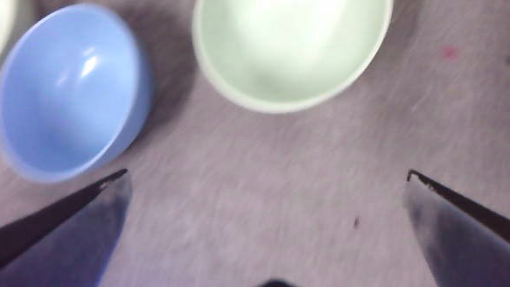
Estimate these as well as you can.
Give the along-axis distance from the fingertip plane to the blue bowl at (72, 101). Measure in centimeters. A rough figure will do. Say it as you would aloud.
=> twenty-two centimetres
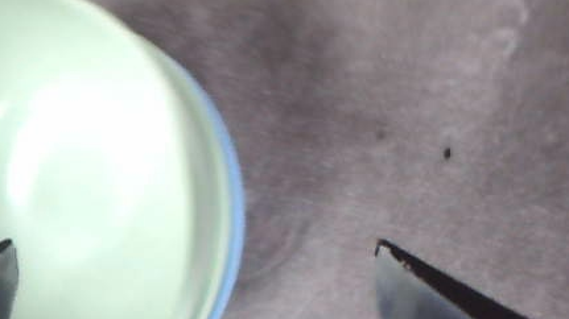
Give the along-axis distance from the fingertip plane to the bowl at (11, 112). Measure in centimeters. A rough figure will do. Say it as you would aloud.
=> eleven centimetres
